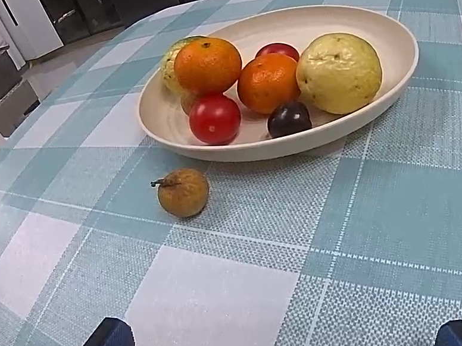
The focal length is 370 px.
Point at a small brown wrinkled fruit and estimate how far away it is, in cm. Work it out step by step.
Position in the image: (183, 189)
Endpoints: (160, 203), (207, 182)
Apparent size = √((207 − 160)² + (203 − 182)²) = 51 px
True size ≈ 2.8 cm
Distance = focal length × true size / apparent size = 370 × 2.8 / 51 = 20.3 cm
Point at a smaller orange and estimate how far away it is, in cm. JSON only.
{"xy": [209, 63], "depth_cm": 20.4}
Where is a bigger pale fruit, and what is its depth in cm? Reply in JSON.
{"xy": [338, 71], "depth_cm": 18.7}
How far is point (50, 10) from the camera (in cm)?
213.3
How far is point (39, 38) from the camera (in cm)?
239.6
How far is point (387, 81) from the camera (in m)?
0.235
